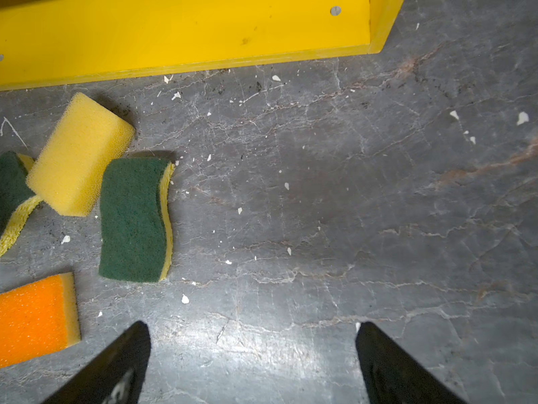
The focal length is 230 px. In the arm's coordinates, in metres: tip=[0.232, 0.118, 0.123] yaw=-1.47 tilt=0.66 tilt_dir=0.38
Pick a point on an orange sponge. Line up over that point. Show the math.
Orange sponge: pixel (27, 326)
Spot straight below the gripper: (277, 282)
Error right in the image ≈ -0.255 m
Error up in the image ≈ -0.045 m
Image right, in the arm's axes = (cos(yaw), sin(yaw)) = (cos(-1.47), sin(-1.47)) = (0.101, -0.995)
Image up, in the arm's axes = (-sin(yaw), cos(yaw)) = (0.995, 0.101)
Move = error right · image right + error up · image up = -0.255 · (0.101, -0.995) + (-0.045) · (0.995, 0.101) = (-0.071, 0.249) m
New position = tip + move = (0.232, 0.118) + (-0.071, 0.249) = (0.161, 0.367) m
Length of the move = √((-0.071)² + 0.249²) = 0.259 m
Already lined up (within 0.02 m)? 0.259 ≥ 0.02, so no
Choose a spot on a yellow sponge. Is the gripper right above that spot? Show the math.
Yellow sponge: pixel (91, 136)
Spot straight below the gripper: (277, 282)
Error right in the image ≈ -0.188 m
Error up in the image ≈ 0.137 m
Image right, in the arm's axes = (cos(yaw), sin(yaw)) = (cos(-1.47), sin(-1.47)) = (0.101, -0.995)
Image up, in the arm's axes = (-sin(yaw), cos(yaw)) = (0.995, 0.101)
Move = error right · image right + error up · image up = -0.188 · (0.101, -0.995) + 0.137 · (0.995, 0.101) = (0.117, 0.201) m
New position = tip + move = (0.232, 0.118) + (0.117, 0.201) = (0.349, 0.319) m
Length of the move = √(0.117² + 0.201²) = 0.233 m
Lined up (within 0.02 m)? 0.233 ≥ 0.02, so no
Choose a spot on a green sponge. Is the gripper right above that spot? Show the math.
Green sponge: pixel (137, 226)
Spot straight below the gripper: (277, 282)
Error right in the image ≈ -0.130 m
Error up in the image ≈ 0.048 m
Image right, in the arm's axes = (cos(yaw), sin(yaw)) = (cos(-1.47), sin(-1.47)) = (0.101, -0.995)
Image up, in the arm's axes = (-sin(yaw), cos(yaw)) = (0.995, 0.101)
Move = error right · image right + error up · image up = -0.130 · (0.101, -0.995) + 0.048 · (0.995, 0.101) = (0.035, 0.134) m
New position = tip + move = (0.232, 0.118) + (0.035, 0.134) = (0.267, 0.252) m
Length of the move = √(0.035² + 0.134²) = 0.138 m
Lined up (within 0.02 m)? 0.138 ≥ 0.02, so no
